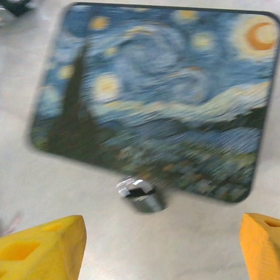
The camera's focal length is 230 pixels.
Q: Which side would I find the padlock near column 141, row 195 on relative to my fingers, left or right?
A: Left.
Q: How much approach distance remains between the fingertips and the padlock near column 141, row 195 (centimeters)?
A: 9.0 centimeters.
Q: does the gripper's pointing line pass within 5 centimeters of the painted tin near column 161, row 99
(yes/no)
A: Yes.
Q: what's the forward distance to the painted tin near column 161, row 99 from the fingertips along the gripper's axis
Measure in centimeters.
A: 8.8 centimeters.
